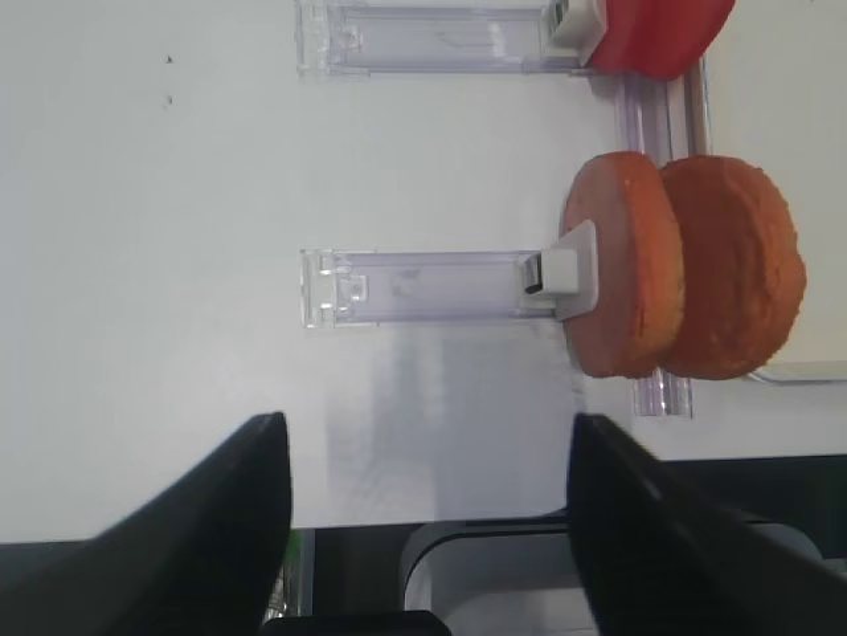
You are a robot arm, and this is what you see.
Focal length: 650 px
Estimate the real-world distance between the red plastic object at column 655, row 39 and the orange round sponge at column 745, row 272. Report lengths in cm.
Just about 11.4 cm.
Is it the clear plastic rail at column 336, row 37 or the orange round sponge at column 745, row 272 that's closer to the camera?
the orange round sponge
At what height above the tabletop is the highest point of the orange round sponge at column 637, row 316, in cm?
It reaches 10.1 cm.
